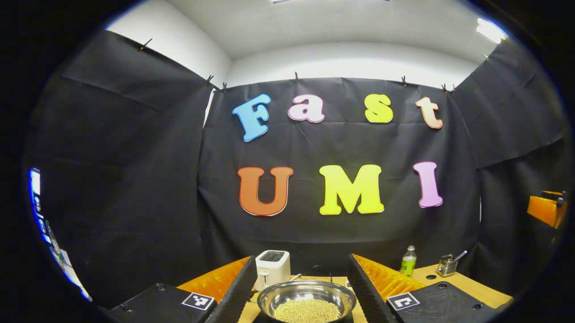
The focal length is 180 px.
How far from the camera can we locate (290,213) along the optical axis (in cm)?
91.6

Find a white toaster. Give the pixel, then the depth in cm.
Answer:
[272,266], 54.9 cm

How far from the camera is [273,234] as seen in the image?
888 millimetres

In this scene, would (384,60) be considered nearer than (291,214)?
No

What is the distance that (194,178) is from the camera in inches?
38.33

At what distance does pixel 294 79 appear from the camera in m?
1.21

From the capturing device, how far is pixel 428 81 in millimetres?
1176

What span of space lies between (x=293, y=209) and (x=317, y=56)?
1.93 metres

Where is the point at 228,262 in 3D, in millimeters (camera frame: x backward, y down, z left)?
(-861, 655, 369)

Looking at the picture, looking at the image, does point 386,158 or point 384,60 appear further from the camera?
point 384,60

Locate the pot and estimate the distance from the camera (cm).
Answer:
(307, 305), 37.8 cm

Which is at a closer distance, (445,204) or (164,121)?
(445,204)

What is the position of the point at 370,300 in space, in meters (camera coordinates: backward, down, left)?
(-0.065, 0.090, -0.046)

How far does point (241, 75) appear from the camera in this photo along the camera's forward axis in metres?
1.88

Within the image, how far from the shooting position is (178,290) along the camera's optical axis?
6.0 cm

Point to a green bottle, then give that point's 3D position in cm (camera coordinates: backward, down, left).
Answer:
[409,261], at (-47.1, 42.5, -46.3)

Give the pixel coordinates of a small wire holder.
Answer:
[447,265]

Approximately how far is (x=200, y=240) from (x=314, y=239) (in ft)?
2.13

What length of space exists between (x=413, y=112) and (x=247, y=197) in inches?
47.50

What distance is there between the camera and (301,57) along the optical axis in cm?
182.4

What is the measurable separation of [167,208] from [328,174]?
89.4 cm
